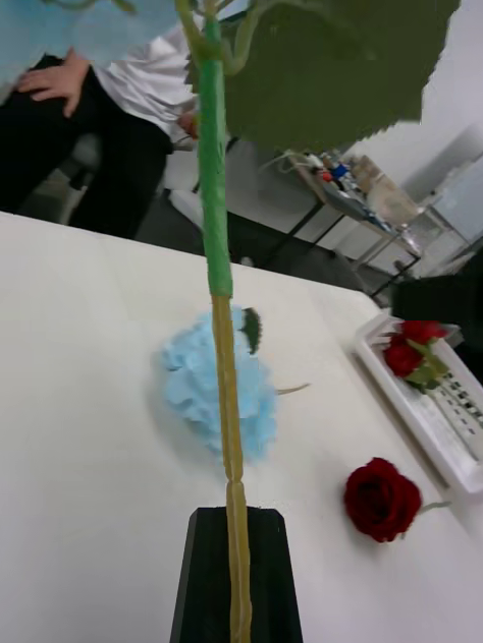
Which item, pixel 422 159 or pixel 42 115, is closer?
pixel 42 115

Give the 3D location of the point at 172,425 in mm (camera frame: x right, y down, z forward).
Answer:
(-68, 104, 396)

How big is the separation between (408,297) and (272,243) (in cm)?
292.8

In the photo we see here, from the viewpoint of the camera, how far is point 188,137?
56.53 inches

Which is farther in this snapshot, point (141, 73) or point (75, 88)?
point (141, 73)

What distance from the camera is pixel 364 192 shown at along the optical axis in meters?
2.78

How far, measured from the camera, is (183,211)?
2398 millimetres

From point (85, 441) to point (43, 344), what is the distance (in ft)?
0.32

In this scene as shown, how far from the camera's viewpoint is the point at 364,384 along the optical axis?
76.7cm

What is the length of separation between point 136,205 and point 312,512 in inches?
41.86

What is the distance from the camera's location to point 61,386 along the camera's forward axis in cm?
34.4

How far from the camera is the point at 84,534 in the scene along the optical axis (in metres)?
0.28

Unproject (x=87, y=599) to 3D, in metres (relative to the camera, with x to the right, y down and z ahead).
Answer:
(-0.101, 0.182, 0.258)

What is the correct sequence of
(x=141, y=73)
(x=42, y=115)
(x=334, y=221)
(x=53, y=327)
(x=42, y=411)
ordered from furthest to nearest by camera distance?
(x=334, y=221)
(x=141, y=73)
(x=42, y=115)
(x=53, y=327)
(x=42, y=411)

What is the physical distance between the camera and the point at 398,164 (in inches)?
124.77

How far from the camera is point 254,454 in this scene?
0.40 m

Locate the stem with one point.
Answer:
(222, 402)

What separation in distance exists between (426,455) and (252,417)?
51.5 cm
